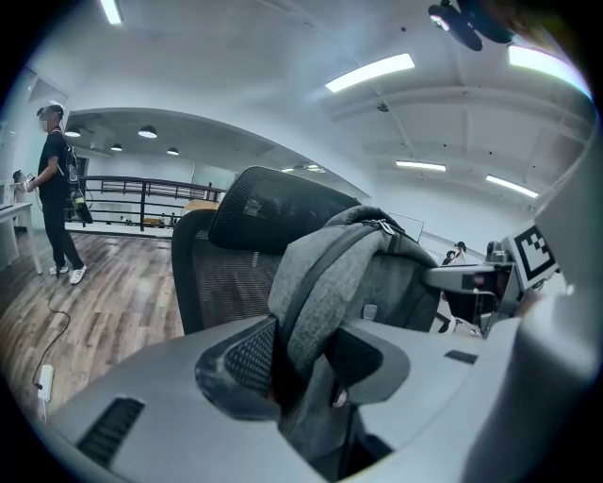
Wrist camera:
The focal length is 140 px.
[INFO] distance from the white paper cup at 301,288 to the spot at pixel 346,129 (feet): Not in frame
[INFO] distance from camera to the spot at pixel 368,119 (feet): 8.7
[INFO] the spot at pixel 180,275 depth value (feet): 0.7
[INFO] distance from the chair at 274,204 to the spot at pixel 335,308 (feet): 0.7
